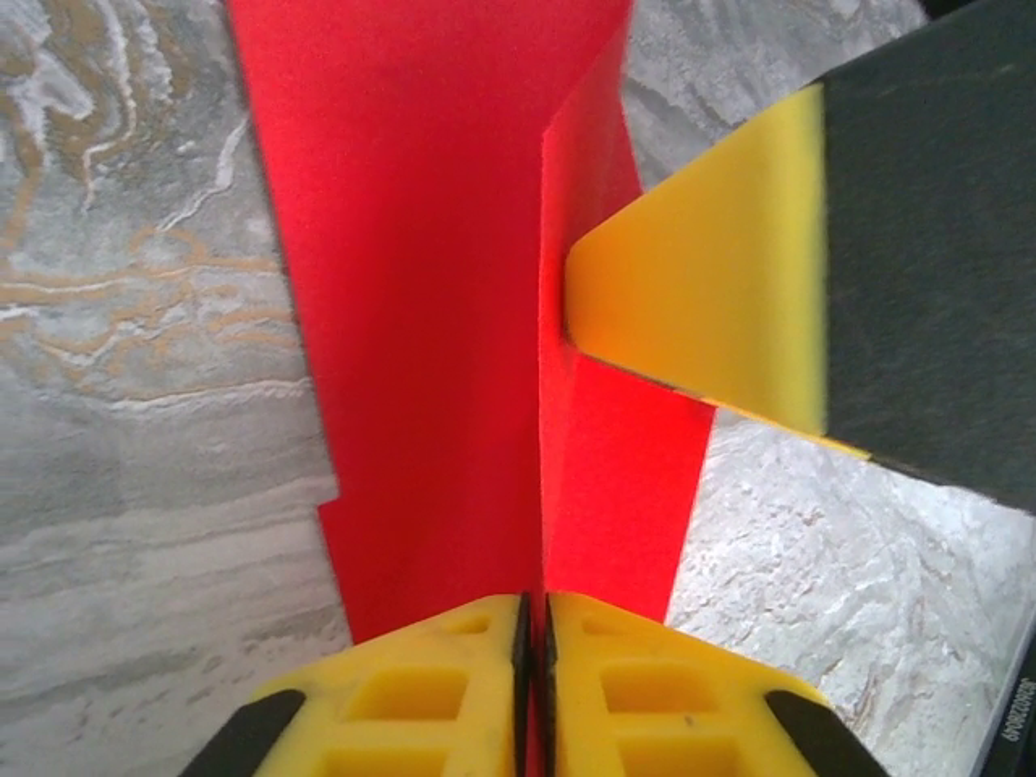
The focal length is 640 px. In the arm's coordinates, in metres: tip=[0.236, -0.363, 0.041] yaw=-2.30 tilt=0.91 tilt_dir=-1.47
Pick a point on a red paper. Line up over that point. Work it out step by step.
Red paper: at (444, 144)
Where the gripper would land: (439, 606)
Error right in the image ~ -0.007 m
Error up in the image ~ 0.082 m
Image right, in the arm's axes = (cos(yaw), sin(yaw)) = (cos(-2.30), sin(-2.30)) = (-0.666, -0.746)
Image up, in the arm's axes = (-sin(yaw), cos(yaw)) = (0.746, -0.666)
Move = error right * image right + error up * image up = -0.007 * (-0.666, -0.746) + 0.082 * (0.746, -0.666) = (0.066, -0.049) m
Goal = tip + move = (0.236, -0.363) + (0.066, -0.049) = (0.302, -0.412) m
Length of the move = sqrt(0.066**2 + (-0.049)**2) = 0.082 m
Lined up already (within 0.02 m)? 0.082 >= 0.02, so no
